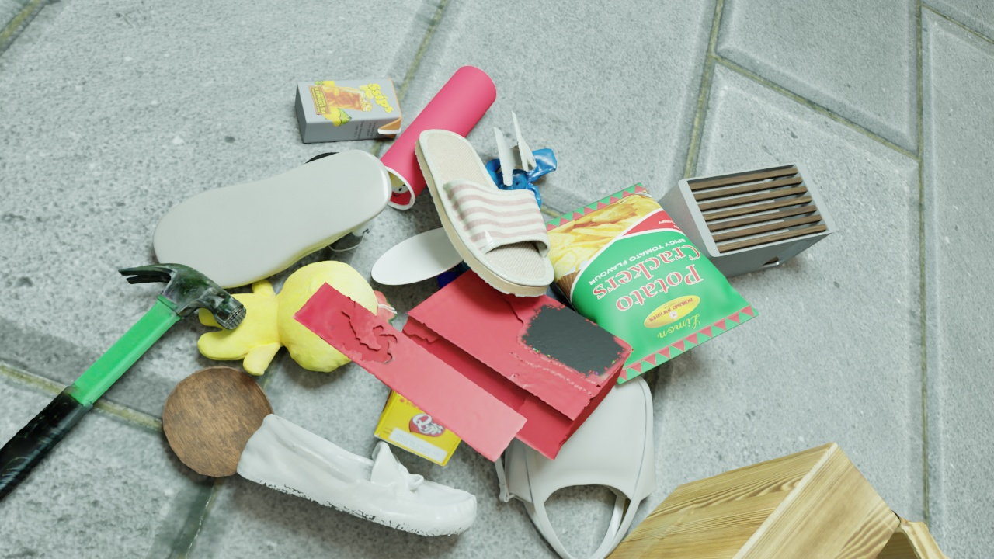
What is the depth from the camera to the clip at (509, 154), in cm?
92.1
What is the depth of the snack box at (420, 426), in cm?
77.2
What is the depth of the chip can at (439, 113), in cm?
94.1
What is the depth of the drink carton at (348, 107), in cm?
92.4
